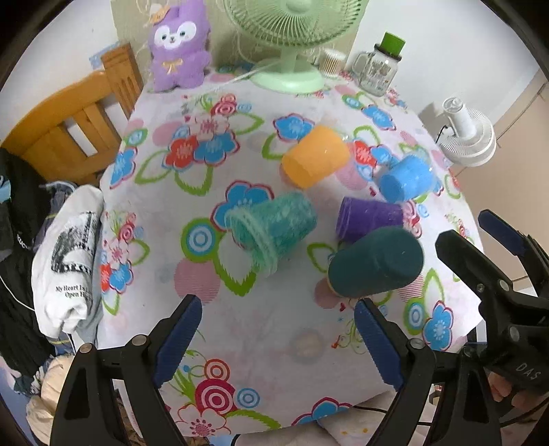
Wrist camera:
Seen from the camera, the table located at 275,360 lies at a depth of 21.2 centimetres.
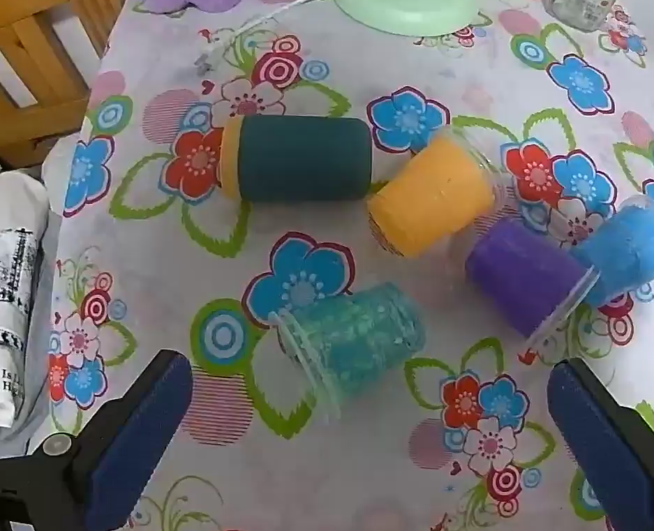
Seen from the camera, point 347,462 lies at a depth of 27.8 centimetres.
